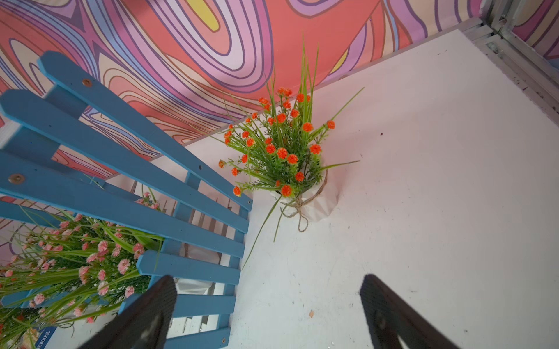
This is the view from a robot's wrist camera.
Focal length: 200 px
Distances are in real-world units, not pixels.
Tell me how far it is between the spot at column 339, row 213 and the spot at column 66, row 332.
Roughly 0.663m
How far is the spot at column 183, row 138 from where the picture was taken?
Roughly 0.604m
What's the camera depth reading for the spot at column 339, row 213?
Roughly 0.295m
Depth to the spot at column 218, row 287, please.
Roughly 0.311m
The spot at column 381, row 228 and the spot at column 284, row 142: which is further from the camera?
The spot at column 381, row 228
In this image, is the spot at column 66, row 332 over 0.18m away from the camera? Write 1 for yes and 0 for no.
1
What depth does the camera see the spot at column 475, row 308 at?
Roughly 0.196m
I'm wondering how far the spot at column 284, row 142 is from the spot at column 475, row 308.
Roughly 0.247m
